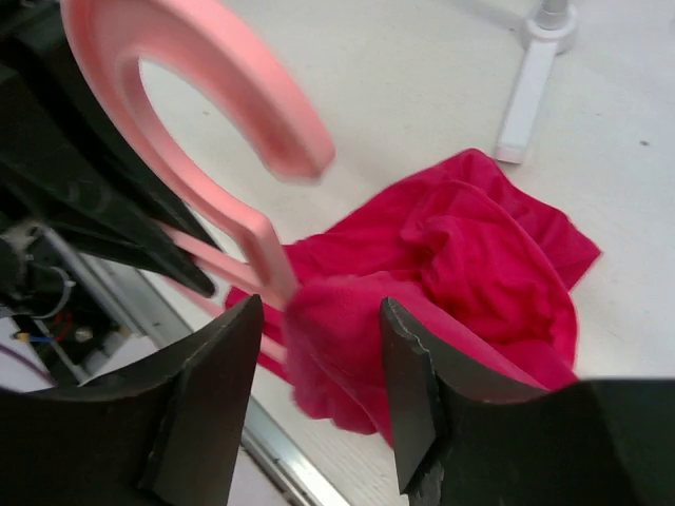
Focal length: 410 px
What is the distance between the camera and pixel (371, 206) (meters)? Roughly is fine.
Around 0.43 m

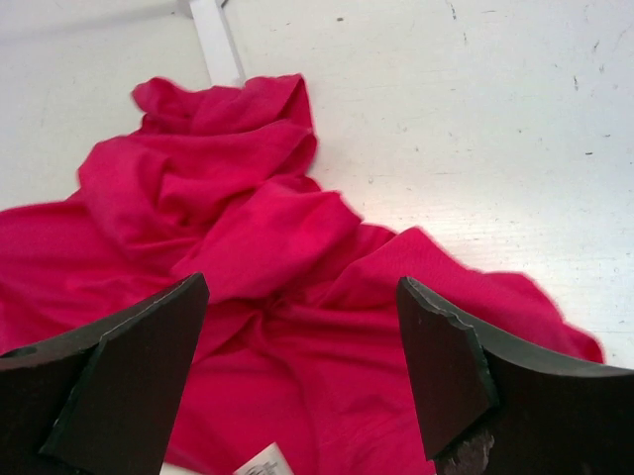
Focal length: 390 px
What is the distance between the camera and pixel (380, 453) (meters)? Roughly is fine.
Around 0.24 m

